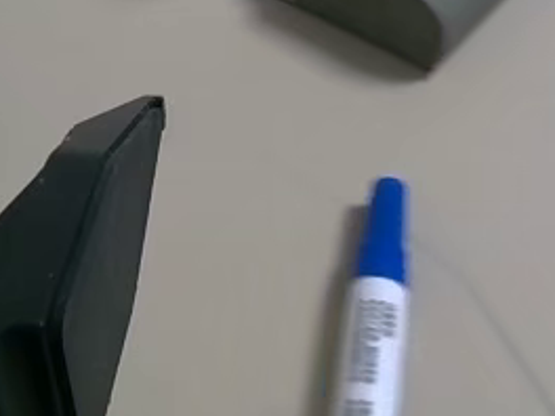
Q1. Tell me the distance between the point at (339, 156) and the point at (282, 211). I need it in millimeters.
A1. About 26 millimeters.

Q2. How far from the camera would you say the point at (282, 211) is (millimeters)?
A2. About 231 millimeters.

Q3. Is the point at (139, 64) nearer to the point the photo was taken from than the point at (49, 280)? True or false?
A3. False.

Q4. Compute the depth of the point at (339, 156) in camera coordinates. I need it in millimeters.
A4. About 243 millimeters.

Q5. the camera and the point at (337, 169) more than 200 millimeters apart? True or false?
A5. True.

